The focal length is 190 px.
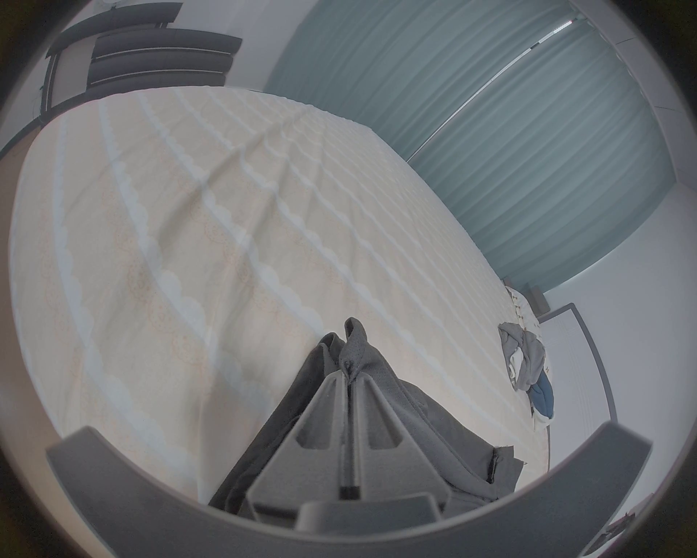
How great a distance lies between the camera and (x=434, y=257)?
16.84 inches

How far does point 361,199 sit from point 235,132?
0.25 metres

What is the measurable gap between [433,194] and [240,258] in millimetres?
1098

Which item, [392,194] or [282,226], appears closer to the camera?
[282,226]

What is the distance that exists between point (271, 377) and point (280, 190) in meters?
0.21

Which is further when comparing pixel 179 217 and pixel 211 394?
pixel 179 217

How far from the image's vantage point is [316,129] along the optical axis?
0.43m

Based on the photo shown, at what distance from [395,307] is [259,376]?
185mm

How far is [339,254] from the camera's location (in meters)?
0.23

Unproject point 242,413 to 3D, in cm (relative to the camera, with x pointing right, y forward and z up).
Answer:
(-7.0, 9.9, -8.9)

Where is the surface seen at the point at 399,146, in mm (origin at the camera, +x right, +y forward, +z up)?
(400, 1239, 1023)

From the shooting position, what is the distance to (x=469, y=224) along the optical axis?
131.8 centimetres

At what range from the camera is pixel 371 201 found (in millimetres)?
367

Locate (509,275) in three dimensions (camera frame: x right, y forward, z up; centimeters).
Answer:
(147.8, 137.8, 3.0)

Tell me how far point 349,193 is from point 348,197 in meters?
0.01

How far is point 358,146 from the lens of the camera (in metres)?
0.56

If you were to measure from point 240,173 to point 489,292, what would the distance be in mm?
898

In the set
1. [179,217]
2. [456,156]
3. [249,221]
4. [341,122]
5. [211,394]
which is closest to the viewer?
[211,394]

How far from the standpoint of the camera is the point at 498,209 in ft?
3.79

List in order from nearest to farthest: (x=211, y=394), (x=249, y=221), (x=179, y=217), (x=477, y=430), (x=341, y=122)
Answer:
1. (x=211, y=394)
2. (x=179, y=217)
3. (x=249, y=221)
4. (x=477, y=430)
5. (x=341, y=122)

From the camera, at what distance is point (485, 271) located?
2.728 feet

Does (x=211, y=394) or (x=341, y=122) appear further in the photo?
(x=341, y=122)

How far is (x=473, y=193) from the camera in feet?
3.90
